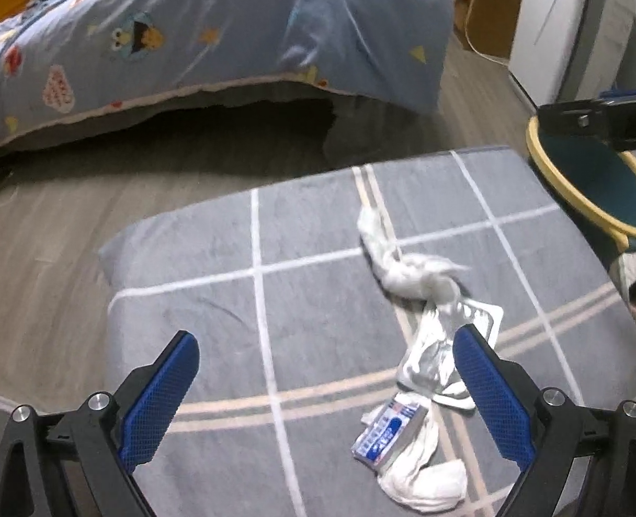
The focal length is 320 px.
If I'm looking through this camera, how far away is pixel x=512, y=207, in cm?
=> approximately 31.1cm
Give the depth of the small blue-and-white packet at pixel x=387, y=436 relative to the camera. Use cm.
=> approximately 19.4cm
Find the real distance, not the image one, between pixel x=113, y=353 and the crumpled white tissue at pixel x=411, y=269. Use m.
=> approximately 0.277m
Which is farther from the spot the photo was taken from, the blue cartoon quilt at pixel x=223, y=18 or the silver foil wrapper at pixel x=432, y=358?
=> the blue cartoon quilt
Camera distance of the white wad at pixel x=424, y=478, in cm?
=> approximately 17.8cm
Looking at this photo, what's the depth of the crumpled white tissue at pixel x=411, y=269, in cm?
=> approximately 25.2cm
